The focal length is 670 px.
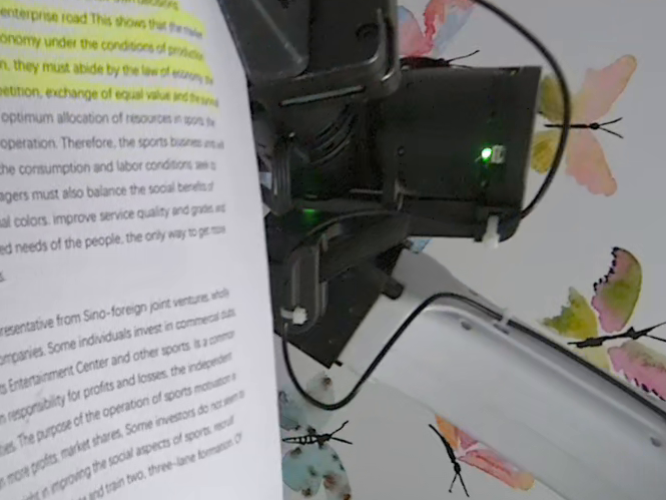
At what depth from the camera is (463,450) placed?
81.7cm

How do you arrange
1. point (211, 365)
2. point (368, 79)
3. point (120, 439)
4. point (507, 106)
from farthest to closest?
point (507, 106) → point (368, 79) → point (211, 365) → point (120, 439)

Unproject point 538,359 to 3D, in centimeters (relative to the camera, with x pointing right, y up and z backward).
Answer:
(8.5, -4.7, -35.2)

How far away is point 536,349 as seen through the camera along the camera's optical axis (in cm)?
35.7

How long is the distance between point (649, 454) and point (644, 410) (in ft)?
0.058

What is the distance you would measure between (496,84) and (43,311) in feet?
0.740

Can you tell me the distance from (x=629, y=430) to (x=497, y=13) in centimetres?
55.1

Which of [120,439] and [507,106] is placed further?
[507,106]

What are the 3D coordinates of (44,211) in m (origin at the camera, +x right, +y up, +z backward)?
(-0.057, 0.007, -0.125)

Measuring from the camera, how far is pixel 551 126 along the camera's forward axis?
0.804 meters

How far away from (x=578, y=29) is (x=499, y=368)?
1.758 feet

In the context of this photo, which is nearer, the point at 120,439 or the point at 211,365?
the point at 120,439

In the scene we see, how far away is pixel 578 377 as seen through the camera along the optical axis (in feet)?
1.168

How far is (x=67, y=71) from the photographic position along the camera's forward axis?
0.457 ft

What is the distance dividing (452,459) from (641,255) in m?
0.266

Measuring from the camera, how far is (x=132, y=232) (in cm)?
14.7

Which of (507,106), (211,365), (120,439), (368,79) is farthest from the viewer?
(507,106)

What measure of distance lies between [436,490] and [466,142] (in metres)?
0.596

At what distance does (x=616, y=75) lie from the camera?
78.6cm

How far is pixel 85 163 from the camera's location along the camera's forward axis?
13.9cm

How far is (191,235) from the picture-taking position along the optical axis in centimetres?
16.4

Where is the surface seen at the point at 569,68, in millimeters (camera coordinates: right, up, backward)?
(216, 169, -796)

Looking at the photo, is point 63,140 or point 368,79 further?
point 368,79
